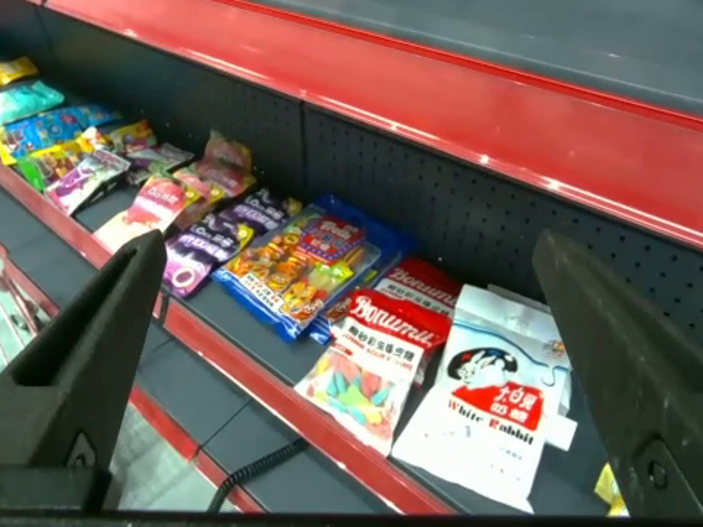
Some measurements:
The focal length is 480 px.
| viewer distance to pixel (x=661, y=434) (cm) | 8.4 |
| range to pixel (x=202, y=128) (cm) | 90.3 |
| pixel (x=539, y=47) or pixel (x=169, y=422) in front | pixel (x=539, y=47) |
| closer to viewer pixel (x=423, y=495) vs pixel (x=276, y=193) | pixel (x=423, y=495) |
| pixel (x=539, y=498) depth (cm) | 49.5 |
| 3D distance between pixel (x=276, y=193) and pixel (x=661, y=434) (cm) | 77.5 |
